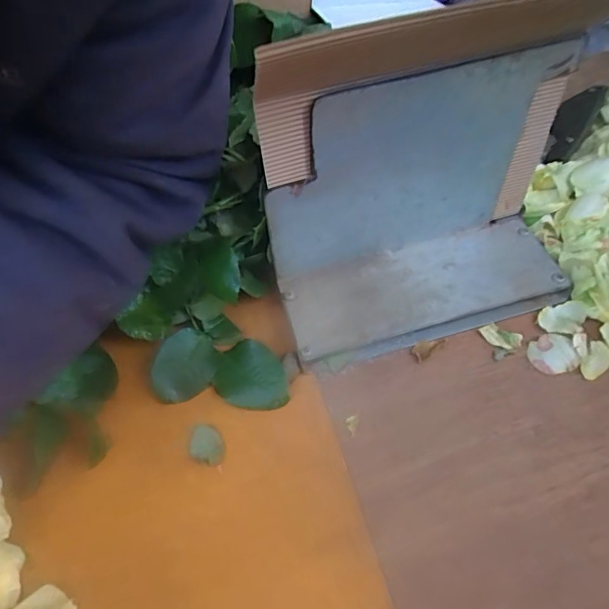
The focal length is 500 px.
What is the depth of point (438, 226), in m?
0.308
